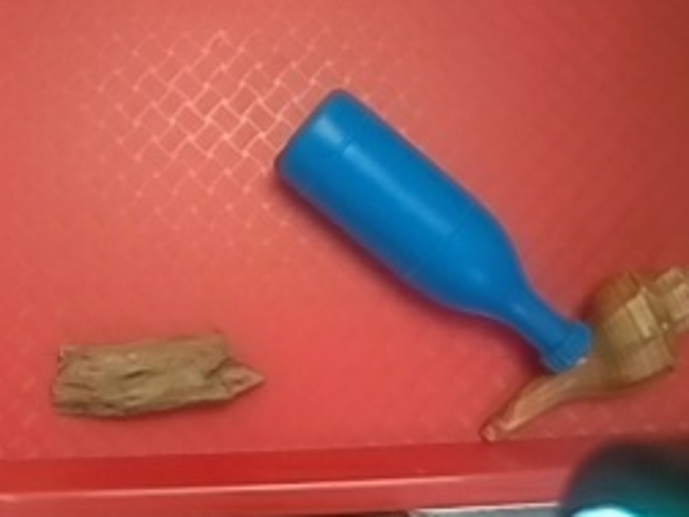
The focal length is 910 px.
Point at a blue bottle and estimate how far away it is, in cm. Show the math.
Location: (345, 162)
Edges: (409, 281), (475, 201)
Apparent span = sqrt((475 - 409)^2 + (281 - 201)^2) = 104 px
Actual span ≈ 3.2 cm
Depth = focal length * actual span / apparent span = 910 * 3.2 / 104 = 28.0 cm
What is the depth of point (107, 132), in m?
0.305
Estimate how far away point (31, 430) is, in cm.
29.6
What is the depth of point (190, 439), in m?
0.296
